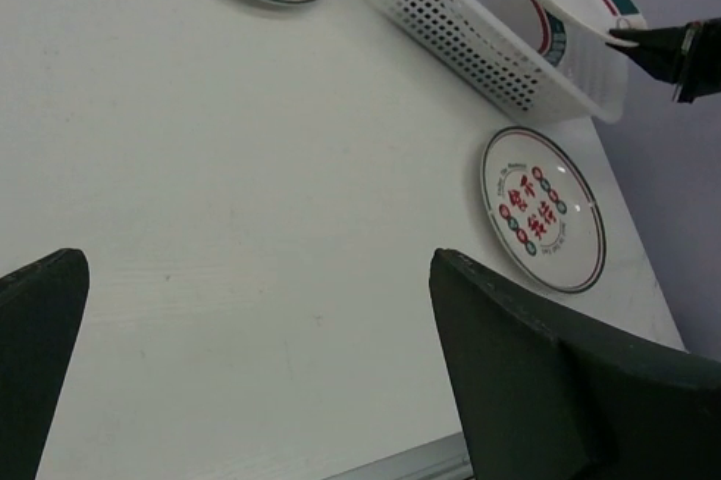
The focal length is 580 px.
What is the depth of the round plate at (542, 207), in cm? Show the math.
Actual span ≈ 19.6 cm
Edges: (500, 133), (586, 288)
Span in the image = √((586 − 500)² + (288 − 133)²) = 177 px
Distance from the camera = focal length × actual span / span in the image = 580 × 19.6 / 177 = 64.2 cm
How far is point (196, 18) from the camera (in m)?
0.510
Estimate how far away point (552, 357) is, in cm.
8.5
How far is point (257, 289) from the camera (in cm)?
44.5
